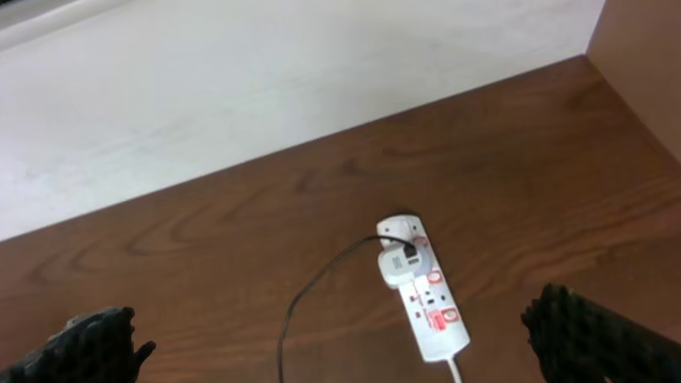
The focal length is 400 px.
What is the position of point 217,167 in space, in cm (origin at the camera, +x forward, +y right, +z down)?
(75.4, -23.5, -4.5)

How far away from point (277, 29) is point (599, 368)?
0.554 m

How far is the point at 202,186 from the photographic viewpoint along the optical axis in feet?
2.477

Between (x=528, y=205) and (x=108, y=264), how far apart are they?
721 mm

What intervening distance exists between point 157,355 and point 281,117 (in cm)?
43.1

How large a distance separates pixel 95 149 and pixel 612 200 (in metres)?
0.809

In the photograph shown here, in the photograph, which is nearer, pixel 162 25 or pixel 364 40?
pixel 162 25

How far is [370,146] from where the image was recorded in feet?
2.389

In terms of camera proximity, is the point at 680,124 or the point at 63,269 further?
the point at 63,269

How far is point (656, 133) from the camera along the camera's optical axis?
0.642 m

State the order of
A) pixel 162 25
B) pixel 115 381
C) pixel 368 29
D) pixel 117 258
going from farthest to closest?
pixel 117 258
pixel 368 29
pixel 162 25
pixel 115 381

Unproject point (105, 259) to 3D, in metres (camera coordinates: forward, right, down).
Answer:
(0.715, -0.431, 0.125)

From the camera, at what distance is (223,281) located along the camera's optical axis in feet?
2.140

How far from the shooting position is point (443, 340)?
0.532m

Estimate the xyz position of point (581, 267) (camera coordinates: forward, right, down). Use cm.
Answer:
(57.1, 33.2, 10.4)

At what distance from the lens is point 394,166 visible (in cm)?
70.0

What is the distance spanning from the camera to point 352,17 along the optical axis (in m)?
0.562

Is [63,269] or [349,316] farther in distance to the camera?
[63,269]

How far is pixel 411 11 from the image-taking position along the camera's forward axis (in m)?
0.576

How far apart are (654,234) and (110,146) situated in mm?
830

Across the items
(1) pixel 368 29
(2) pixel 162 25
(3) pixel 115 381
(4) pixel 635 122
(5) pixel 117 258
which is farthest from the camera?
(5) pixel 117 258

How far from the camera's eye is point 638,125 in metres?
0.658

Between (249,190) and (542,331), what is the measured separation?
26.52 inches
